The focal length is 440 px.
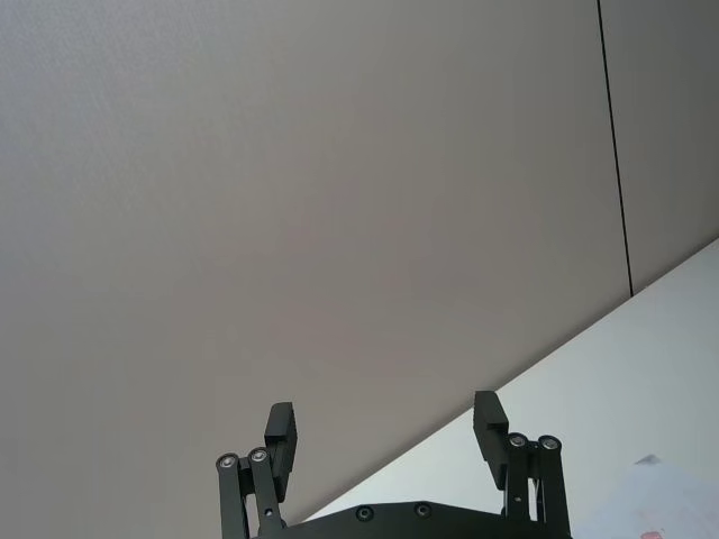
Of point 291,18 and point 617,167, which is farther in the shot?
point 617,167

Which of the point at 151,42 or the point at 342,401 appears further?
the point at 342,401

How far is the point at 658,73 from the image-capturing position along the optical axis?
507 mm

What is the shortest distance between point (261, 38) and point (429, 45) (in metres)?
0.142

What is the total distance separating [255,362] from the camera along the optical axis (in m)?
0.336

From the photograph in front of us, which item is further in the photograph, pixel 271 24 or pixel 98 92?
pixel 271 24

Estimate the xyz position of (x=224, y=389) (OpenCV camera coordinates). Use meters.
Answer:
(-0.102, 0.094, 0.328)

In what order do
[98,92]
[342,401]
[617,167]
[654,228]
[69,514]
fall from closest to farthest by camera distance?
1. [98,92]
2. [69,514]
3. [342,401]
4. [617,167]
5. [654,228]

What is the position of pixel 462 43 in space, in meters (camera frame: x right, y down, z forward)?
(0.087, -0.189, 0.378)

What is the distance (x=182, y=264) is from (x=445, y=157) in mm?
233

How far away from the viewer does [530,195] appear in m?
0.442

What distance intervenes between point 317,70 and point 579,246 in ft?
1.125

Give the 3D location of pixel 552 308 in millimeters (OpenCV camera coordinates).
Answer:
(209, 50, 484)

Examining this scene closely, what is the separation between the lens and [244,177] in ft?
1.019

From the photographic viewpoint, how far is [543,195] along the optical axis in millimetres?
451

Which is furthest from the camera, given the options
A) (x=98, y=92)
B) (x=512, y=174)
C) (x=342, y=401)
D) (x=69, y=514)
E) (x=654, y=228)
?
(x=654, y=228)

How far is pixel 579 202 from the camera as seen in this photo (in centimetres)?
47.7

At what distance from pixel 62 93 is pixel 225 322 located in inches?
6.84

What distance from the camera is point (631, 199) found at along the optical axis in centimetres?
52.0

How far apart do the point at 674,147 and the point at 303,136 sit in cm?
48.7

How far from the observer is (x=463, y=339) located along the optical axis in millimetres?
430

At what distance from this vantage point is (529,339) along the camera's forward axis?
0.474m

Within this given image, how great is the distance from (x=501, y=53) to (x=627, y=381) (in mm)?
324
